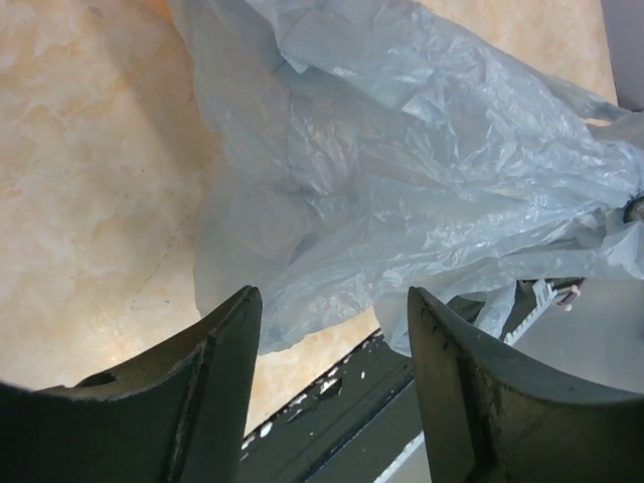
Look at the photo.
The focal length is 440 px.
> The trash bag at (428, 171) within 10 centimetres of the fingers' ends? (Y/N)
Y.
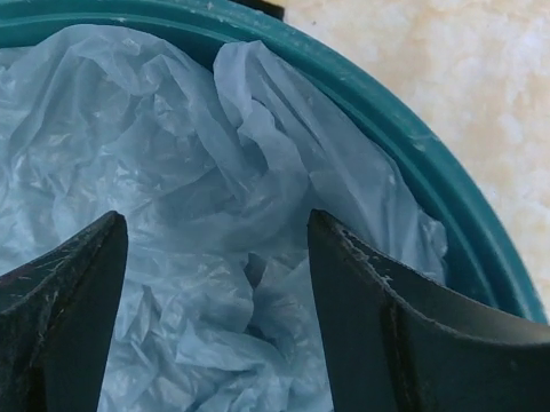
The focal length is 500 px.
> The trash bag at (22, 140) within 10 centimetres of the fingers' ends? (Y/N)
Y.
